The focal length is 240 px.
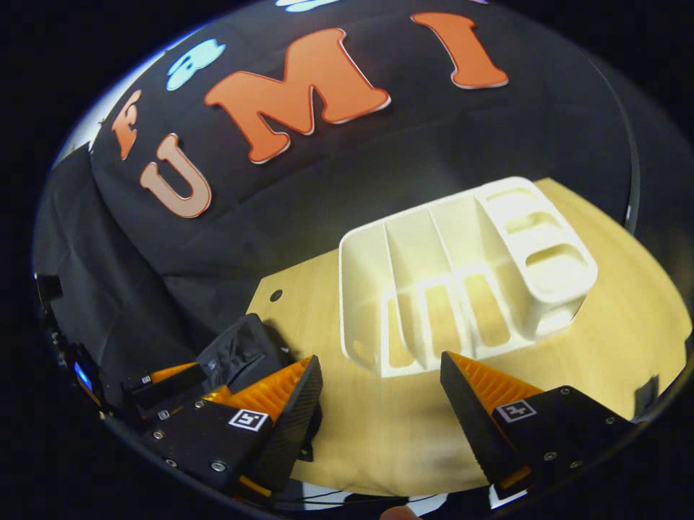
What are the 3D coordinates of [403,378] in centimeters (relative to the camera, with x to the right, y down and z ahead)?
(8.9, 22.1, 32.8)

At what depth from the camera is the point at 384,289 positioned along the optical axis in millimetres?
474

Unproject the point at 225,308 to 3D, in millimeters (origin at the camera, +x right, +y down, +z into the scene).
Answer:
(-555, 238, 923)

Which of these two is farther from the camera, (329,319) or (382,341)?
(329,319)

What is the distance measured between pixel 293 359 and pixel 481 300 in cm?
42.7

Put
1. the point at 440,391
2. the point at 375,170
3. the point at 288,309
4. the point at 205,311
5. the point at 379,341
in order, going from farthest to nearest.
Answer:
the point at 205,311 > the point at 288,309 > the point at 375,170 > the point at 379,341 > the point at 440,391

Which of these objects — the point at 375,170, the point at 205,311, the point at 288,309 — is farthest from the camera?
the point at 205,311

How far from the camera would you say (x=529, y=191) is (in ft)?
0.835

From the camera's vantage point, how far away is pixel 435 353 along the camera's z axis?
33.5 centimetres

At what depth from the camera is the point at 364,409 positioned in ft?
1.029

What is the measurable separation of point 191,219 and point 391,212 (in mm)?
624

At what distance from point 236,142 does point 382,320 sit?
55.2cm

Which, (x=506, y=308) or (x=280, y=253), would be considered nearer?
(x=506, y=308)

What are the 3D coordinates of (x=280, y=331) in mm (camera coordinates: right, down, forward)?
(-184, 217, 581)

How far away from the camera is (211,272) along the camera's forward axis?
0.819 meters

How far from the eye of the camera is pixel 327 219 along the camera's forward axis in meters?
0.616

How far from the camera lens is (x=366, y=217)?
0.603m

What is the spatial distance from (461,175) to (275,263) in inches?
25.63

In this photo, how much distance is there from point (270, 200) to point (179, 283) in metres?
0.656

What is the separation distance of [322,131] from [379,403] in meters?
0.591

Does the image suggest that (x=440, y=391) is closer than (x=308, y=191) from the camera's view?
Yes

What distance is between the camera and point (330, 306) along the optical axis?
1.827 feet

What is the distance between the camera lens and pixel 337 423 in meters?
0.312
